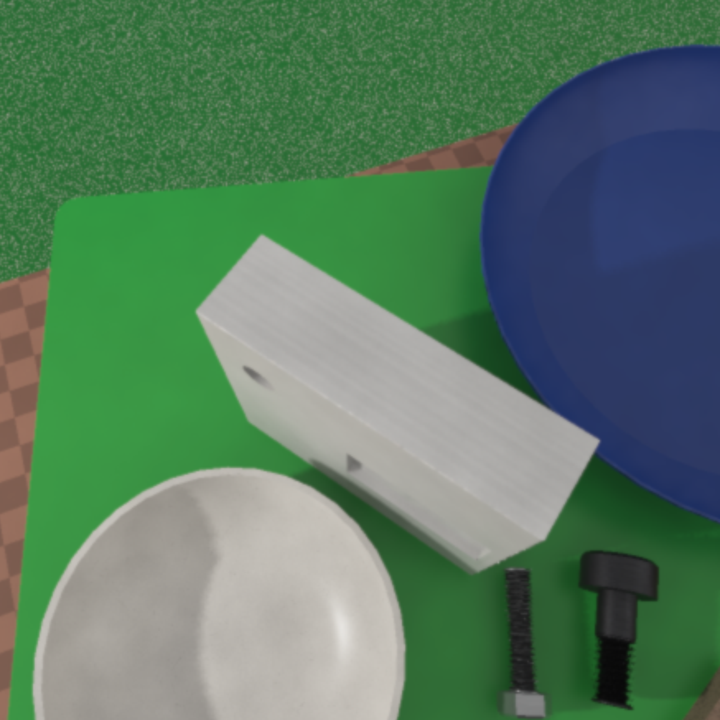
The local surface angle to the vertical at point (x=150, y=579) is 60 deg.
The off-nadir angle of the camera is 22 deg.
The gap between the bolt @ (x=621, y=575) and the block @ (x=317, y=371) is 0.032m.
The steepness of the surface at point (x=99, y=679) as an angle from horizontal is 39 deg.
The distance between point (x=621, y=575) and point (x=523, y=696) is 0.060m.
